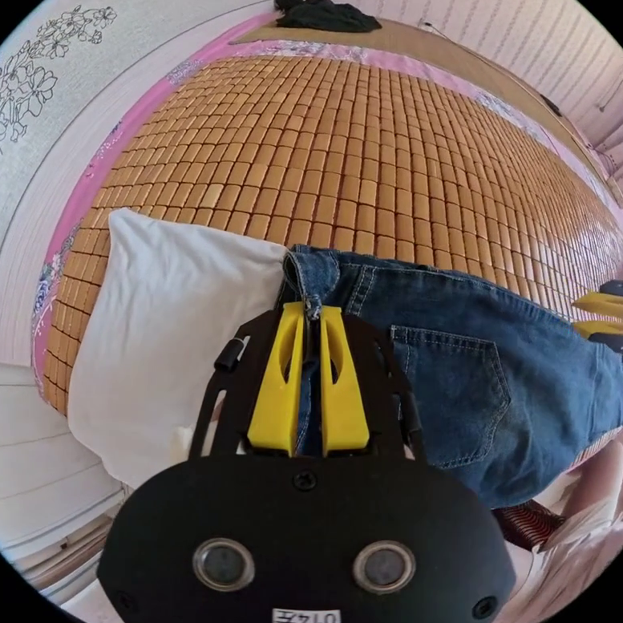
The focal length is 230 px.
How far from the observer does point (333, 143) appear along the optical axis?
27.1 cm

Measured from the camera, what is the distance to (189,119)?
281 millimetres

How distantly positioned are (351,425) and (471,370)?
0.20 m

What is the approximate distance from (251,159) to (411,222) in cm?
22.7

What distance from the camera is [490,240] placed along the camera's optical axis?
0.833 feet

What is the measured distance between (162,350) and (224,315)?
77mm

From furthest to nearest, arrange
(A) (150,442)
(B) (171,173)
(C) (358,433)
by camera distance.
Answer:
(B) (171,173), (A) (150,442), (C) (358,433)

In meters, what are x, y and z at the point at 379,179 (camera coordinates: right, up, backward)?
(0.091, 0.176, -0.263)

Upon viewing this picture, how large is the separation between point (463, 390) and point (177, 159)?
1.583 feet

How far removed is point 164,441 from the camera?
184 mm

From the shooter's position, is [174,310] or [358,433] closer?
[358,433]

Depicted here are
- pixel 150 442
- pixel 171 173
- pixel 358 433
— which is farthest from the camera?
pixel 171 173

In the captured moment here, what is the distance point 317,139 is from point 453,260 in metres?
0.25

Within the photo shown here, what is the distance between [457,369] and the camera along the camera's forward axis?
0.20 m

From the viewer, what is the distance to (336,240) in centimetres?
23.9

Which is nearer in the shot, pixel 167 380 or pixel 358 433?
pixel 358 433

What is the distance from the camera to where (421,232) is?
9.67 inches

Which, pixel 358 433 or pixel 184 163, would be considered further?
pixel 184 163

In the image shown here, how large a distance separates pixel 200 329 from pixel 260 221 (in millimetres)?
135

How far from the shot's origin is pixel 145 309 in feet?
0.67

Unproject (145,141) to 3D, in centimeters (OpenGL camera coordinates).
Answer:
(-30.6, 30.6, -27.2)

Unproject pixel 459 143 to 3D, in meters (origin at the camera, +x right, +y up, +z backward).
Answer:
(0.274, 0.310, -0.293)

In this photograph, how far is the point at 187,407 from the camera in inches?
7.63
